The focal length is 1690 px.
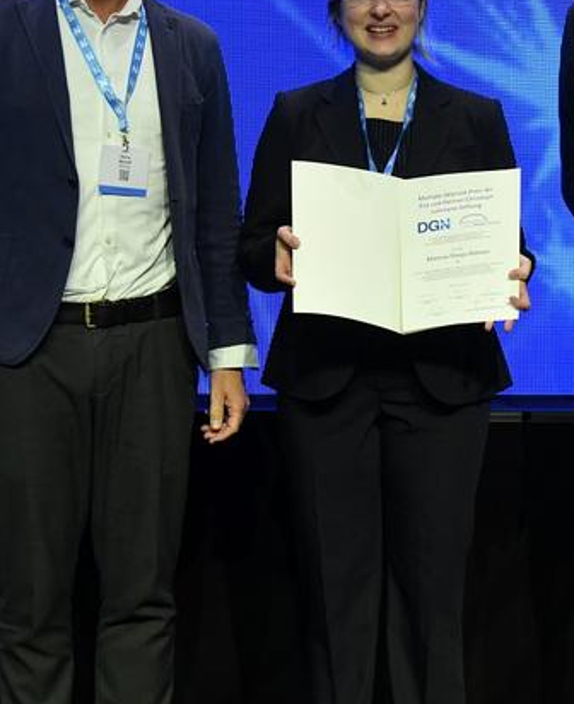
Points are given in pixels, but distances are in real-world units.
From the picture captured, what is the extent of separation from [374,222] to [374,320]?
16 centimetres

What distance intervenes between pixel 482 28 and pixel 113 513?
1.45 meters

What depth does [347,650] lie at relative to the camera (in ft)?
9.62

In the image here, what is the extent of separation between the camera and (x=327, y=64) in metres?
3.73

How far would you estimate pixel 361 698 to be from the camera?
2.95 m

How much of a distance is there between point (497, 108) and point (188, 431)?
780 mm

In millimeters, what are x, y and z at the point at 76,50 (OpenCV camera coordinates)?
(-357, -511, 2904)

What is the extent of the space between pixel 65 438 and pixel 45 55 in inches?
25.3

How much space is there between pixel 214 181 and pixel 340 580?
0.74 metres

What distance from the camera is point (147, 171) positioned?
9.52 ft

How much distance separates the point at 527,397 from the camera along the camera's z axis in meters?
3.67

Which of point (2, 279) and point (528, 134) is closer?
point (2, 279)

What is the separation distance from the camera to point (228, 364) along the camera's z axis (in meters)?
3.01

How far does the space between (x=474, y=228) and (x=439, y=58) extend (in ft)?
3.52

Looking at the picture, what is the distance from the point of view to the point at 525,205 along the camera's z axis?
12.2ft

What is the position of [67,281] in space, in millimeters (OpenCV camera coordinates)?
(-364, -118, 2847)

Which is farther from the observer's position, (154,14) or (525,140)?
(525,140)

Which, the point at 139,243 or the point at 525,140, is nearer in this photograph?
the point at 139,243

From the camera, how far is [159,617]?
2.98 metres

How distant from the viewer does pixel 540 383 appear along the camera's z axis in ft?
12.3

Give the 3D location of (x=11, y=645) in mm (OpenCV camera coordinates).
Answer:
(-469, 499, 2916)
